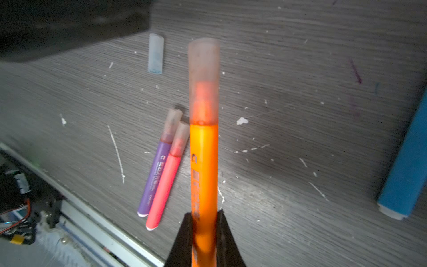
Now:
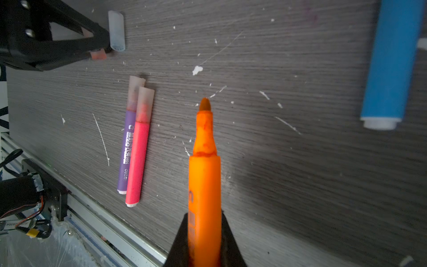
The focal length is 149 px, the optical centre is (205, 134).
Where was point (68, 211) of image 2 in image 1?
[61, 217]
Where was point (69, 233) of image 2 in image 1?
[63, 242]
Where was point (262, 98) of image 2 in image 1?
[301, 164]
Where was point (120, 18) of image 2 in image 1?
[160, 41]
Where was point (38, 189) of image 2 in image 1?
[23, 191]
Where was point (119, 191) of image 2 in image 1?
[139, 214]
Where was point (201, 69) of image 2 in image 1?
[246, 121]
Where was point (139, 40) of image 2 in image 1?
[179, 70]
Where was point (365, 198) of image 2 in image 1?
[366, 257]
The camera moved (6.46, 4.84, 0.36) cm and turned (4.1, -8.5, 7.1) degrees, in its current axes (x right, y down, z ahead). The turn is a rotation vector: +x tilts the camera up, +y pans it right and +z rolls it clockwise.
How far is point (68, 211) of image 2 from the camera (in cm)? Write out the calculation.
In image 1: (61, 217)
Lens distortion: small, but non-square pixels can throw off triangulation
Depth by eye ≈ 28.1 cm
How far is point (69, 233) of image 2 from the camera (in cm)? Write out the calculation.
In image 1: (63, 242)
Lens distortion: small, but non-square pixels can throw off triangulation
Depth by eye ≈ 26.5 cm
